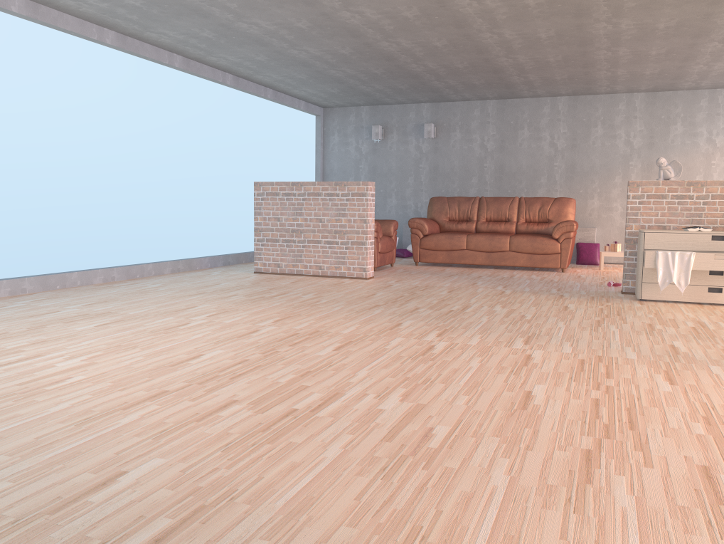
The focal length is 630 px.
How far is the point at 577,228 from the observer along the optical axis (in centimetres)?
848

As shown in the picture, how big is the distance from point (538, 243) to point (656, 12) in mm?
3205

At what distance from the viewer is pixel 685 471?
6.15 feet

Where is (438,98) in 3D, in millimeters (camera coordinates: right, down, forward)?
(1179, -2670, 9719)

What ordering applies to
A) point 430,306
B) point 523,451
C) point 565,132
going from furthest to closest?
point 565,132
point 430,306
point 523,451

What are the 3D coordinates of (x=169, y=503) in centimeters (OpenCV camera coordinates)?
(-50, 60, 163)

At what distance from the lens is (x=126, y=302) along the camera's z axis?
16.4 feet

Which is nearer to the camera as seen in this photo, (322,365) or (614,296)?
(322,365)

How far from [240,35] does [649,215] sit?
14.1 ft

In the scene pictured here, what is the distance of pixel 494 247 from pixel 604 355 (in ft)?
16.1

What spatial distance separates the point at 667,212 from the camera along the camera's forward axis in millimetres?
5737

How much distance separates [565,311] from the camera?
4.85m

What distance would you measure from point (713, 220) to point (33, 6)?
618 centimetres

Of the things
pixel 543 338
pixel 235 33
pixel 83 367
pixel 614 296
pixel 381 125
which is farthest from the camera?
pixel 381 125

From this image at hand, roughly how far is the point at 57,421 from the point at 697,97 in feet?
30.1

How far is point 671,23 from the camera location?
5.72 metres

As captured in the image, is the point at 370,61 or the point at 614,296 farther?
the point at 370,61

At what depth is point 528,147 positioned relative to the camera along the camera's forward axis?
963 centimetres

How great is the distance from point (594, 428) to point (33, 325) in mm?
3401

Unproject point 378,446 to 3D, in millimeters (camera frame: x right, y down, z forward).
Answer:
(54, 563, 2034)

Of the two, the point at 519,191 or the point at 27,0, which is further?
the point at 519,191

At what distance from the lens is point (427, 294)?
572cm

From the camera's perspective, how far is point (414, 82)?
854 centimetres
